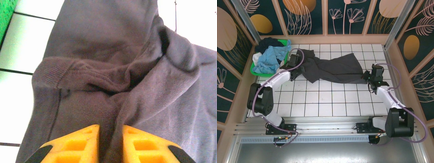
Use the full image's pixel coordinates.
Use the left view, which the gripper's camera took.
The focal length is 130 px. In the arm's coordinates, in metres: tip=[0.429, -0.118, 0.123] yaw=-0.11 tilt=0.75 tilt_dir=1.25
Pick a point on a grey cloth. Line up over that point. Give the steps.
Grey cloth: at (101, 51)
Where the gripper would land: (94, 125)
Offset right in the picture ≈ 0.006 m
Offset up in the picture ≈ 0.111 m
Picture right, in the arm's axes = (cos(yaw), sin(yaw)) = (cos(-0.11), sin(-0.11)) = (0.994, -0.110)
Picture up, in the arm's axes = (-sin(yaw), cos(yaw)) = (0.110, 0.994)
Move = offset right × picture right + offset up × picture up = 0.006 × (0.994, -0.110) + 0.111 × (0.110, 0.994) = (0.018, 0.110) m
New position = tip + move = (0.429, -0.118) + (0.018, 0.110) = (0.447, -0.008) m
Distance to move = √(0.018² + 0.110²) = 0.111 m
Lined up already (within 0.02 m)? 0.111 ≥ 0.02, so no
